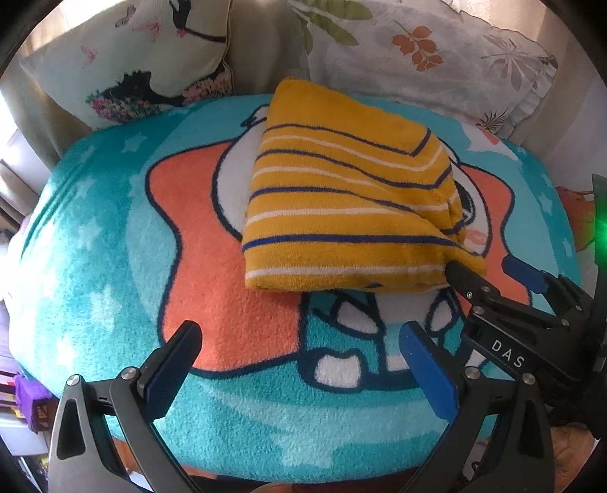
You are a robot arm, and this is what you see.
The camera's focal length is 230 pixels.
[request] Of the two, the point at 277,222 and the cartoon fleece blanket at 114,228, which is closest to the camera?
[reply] the point at 277,222
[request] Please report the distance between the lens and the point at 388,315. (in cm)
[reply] 18.9 cm
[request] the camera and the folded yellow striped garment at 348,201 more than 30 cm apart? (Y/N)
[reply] N
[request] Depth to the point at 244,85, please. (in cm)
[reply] 33.3 cm
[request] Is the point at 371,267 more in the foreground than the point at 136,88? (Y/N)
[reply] Y
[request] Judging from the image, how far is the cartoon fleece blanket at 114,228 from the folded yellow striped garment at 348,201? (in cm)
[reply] 26.9 cm
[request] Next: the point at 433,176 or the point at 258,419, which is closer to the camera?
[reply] the point at 258,419
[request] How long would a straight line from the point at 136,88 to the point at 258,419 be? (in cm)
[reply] 43.1 cm
